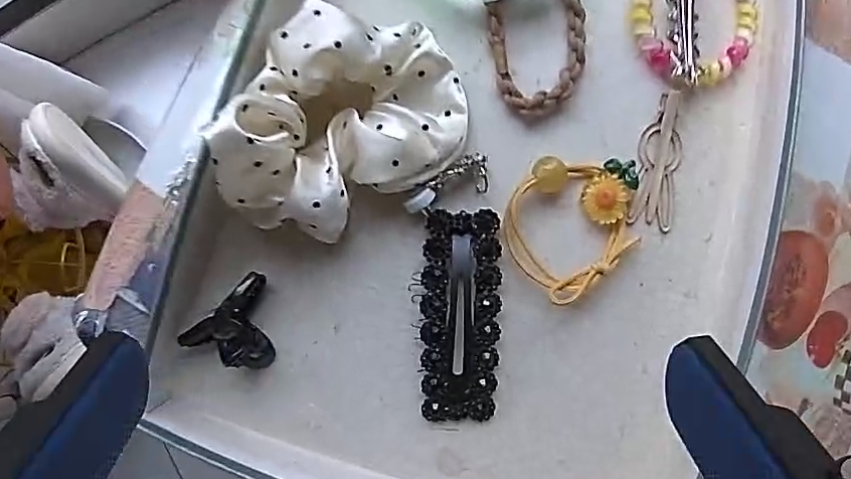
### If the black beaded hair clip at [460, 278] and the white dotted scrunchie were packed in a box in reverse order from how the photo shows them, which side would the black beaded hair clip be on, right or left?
Left

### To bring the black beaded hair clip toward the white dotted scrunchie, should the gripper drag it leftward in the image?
Yes

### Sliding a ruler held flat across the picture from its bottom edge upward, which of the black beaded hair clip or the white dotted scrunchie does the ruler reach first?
The black beaded hair clip

